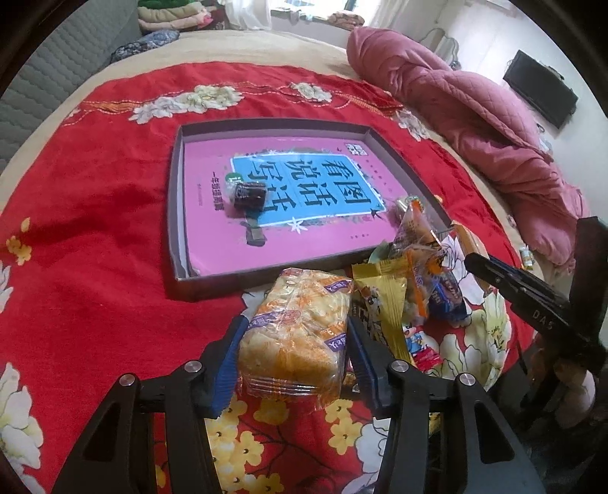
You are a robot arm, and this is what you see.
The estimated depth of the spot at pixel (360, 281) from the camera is 160 mm.
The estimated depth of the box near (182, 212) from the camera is 203 mm.
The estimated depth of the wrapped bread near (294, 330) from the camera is 105 mm.
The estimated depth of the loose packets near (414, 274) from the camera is 151 mm.
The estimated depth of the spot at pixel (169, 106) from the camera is 295 mm.
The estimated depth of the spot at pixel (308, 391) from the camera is 96 mm.
